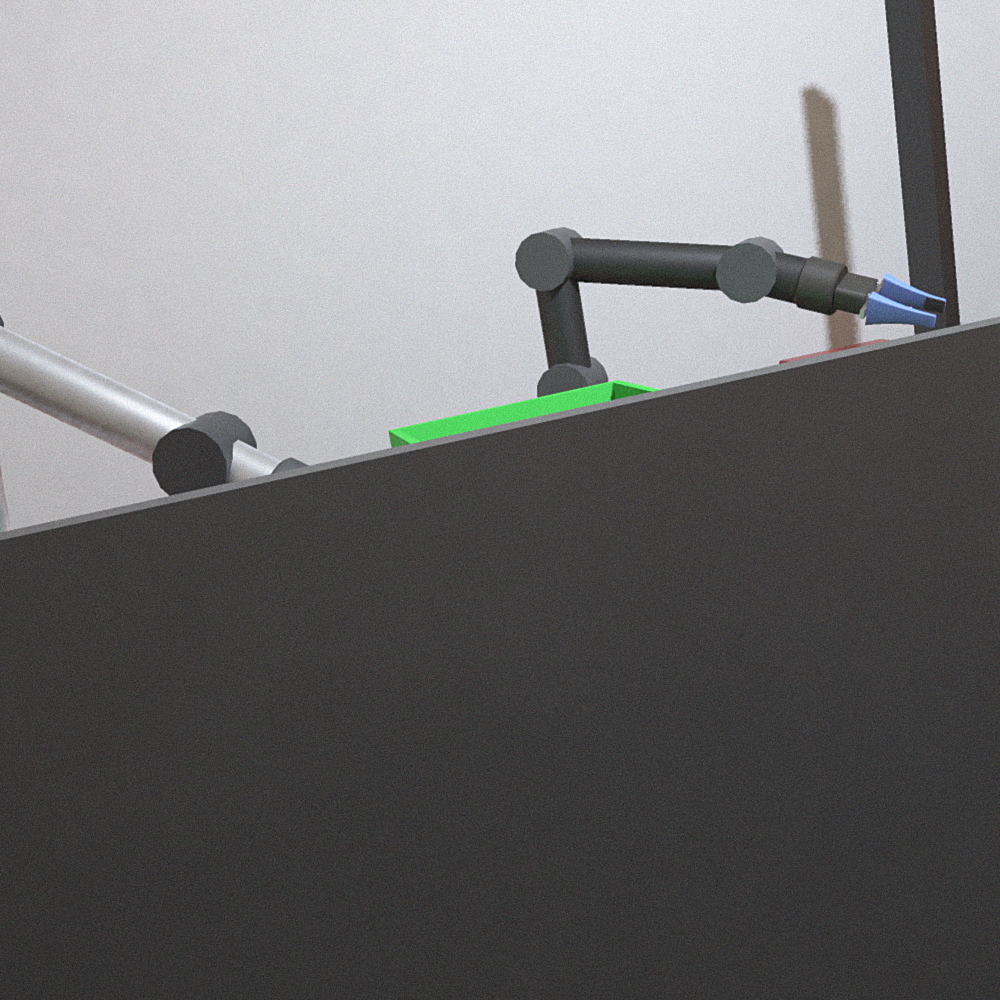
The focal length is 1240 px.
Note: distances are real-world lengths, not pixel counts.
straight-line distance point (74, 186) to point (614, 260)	2.47 meters.
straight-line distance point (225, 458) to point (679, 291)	2.79 meters.
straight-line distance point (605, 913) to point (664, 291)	3.13 meters.
